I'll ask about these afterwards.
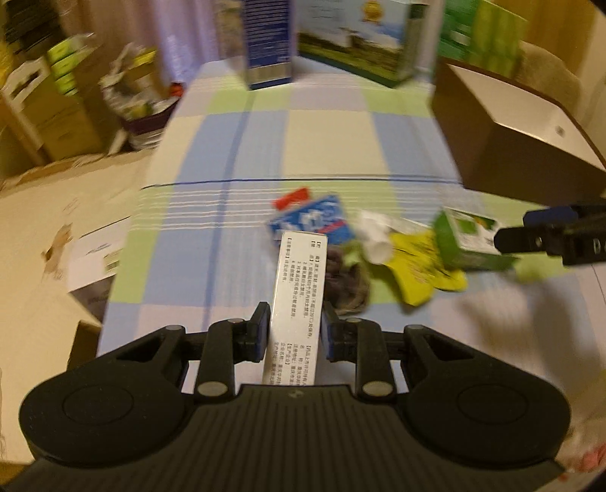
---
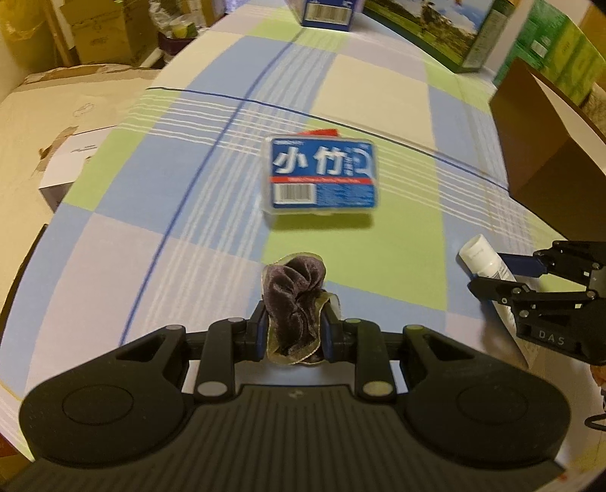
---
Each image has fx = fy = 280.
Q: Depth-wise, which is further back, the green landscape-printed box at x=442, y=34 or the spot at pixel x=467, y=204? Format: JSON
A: {"result": "green landscape-printed box at x=442, y=34"}
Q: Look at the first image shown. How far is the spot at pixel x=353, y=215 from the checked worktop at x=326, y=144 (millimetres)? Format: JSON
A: {"result_mm": 138}
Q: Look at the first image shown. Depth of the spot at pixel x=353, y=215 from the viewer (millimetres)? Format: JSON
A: {"result_mm": 327}
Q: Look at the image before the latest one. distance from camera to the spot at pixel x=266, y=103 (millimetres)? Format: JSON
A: {"result_mm": 469}
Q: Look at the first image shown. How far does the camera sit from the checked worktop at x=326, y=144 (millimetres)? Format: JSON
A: {"result_mm": 402}
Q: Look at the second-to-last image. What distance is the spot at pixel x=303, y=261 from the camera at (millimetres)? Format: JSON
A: {"result_mm": 151}
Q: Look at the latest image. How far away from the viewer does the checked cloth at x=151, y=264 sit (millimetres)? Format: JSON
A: {"result_mm": 182}
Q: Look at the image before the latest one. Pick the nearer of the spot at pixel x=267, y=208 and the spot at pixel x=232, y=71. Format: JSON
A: {"result": "spot at pixel x=267, y=208"}
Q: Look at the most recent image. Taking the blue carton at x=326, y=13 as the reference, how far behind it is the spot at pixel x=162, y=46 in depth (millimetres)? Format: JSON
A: {"result_mm": 419}
